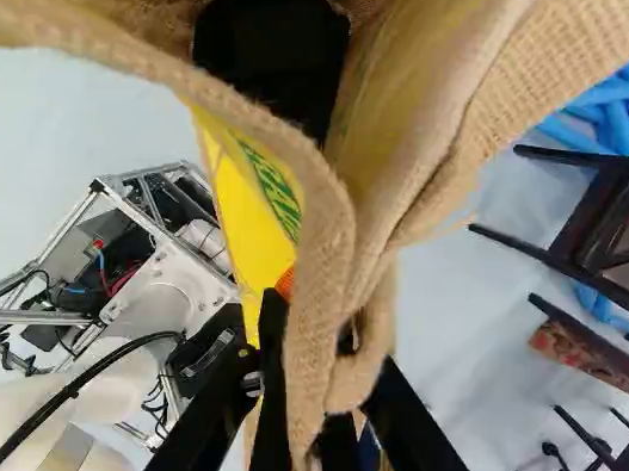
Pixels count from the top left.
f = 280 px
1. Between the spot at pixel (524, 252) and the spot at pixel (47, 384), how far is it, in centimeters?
They're about 128.6 centimeters apart.
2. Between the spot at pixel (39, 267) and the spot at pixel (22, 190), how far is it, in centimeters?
They're about 74.5 centimeters apart.
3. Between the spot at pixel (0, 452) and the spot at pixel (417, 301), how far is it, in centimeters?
They're about 137.9 centimeters apart.
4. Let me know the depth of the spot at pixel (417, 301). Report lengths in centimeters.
It's roughly 137.6 centimeters from the lens.
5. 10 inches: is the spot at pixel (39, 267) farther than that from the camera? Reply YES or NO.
YES
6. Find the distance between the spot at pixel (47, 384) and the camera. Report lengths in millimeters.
I'd say 316 millimeters.
